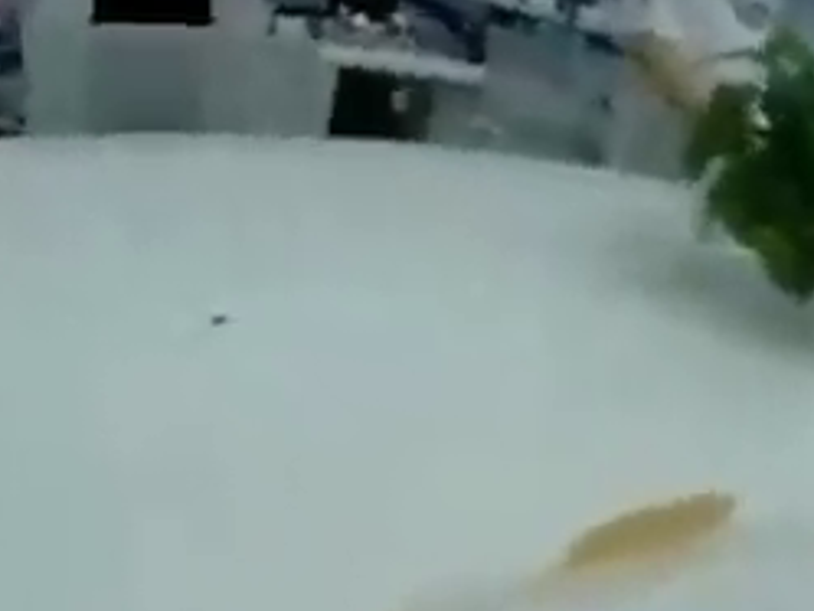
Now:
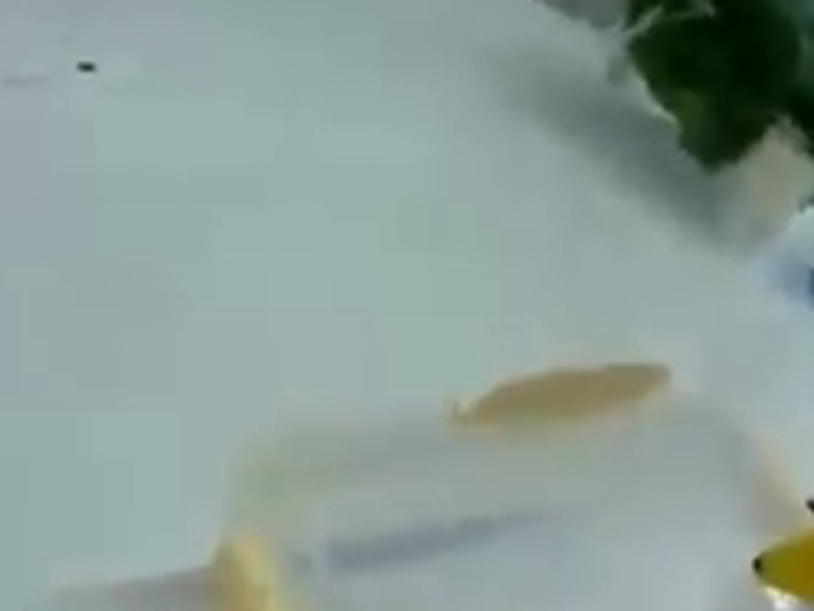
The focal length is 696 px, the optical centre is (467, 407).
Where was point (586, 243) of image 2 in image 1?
[691, 397]
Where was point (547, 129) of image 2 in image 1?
[643, 297]
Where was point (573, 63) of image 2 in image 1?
[661, 228]
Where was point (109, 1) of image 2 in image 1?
[224, 252]
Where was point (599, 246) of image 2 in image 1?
[705, 397]
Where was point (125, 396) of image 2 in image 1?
[289, 587]
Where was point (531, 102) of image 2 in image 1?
[624, 276]
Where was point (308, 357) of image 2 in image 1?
[444, 541]
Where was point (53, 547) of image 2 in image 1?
out of view
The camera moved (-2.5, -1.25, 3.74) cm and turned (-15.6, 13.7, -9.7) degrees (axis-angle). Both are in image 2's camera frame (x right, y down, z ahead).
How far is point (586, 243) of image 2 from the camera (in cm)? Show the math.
Match in image 1: (691, 397)
Lens distortion: too large to triangulate
Estimated depth ≈ 44.3 cm
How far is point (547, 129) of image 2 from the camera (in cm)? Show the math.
Match in image 1: (643, 297)
Lens distortion: too large to triangulate
Estimated depth ≈ 57.1 cm
